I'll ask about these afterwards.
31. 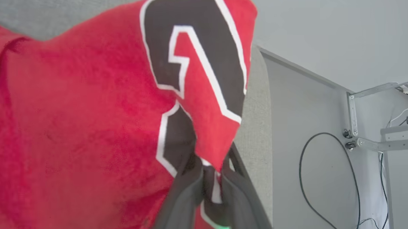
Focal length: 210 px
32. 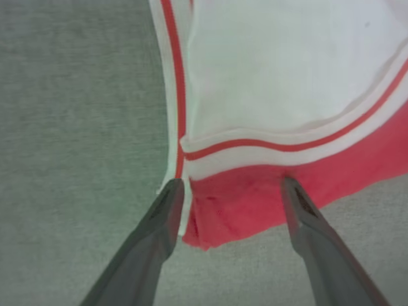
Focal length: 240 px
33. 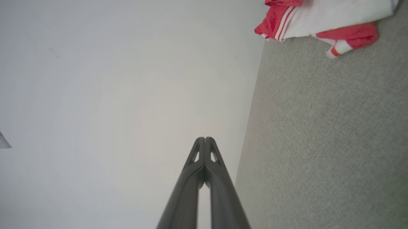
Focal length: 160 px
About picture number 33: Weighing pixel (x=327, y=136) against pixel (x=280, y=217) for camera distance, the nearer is pixel (x=327, y=136).
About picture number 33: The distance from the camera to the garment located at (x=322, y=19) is 13.5 centimeters.
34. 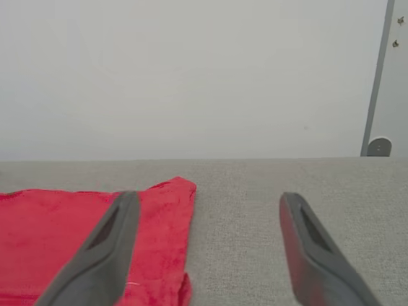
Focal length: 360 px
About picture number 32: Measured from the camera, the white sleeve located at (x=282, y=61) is 9.7 centimeters away.
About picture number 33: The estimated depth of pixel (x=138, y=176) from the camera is 71.9 centimeters.
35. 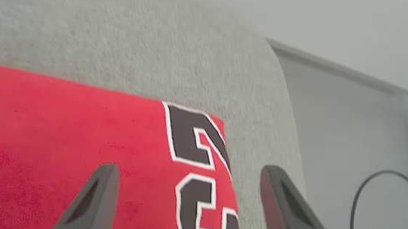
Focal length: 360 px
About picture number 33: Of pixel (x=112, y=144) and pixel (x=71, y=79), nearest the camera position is pixel (x=71, y=79).
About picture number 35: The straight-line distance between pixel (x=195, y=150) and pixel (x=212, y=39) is 13.9 centimeters.
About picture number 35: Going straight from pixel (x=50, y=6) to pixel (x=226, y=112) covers 15.6 centimeters.
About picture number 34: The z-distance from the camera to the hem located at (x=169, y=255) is 30.7 centimeters.
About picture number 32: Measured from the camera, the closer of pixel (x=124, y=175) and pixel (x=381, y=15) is pixel (x=381, y=15).
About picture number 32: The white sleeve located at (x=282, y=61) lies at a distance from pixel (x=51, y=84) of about 10.3 centimeters.
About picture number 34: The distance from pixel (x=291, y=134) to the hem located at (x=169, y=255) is 40.0 centimeters.
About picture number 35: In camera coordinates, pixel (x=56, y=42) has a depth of 23.4 centimeters.
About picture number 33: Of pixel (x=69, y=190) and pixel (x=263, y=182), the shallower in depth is pixel (x=263, y=182).
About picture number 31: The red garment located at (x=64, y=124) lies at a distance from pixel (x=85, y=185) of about 5.2 centimeters.
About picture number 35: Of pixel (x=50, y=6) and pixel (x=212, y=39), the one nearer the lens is pixel (x=50, y=6).
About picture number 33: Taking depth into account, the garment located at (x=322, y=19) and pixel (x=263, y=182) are 26.5 centimeters apart.
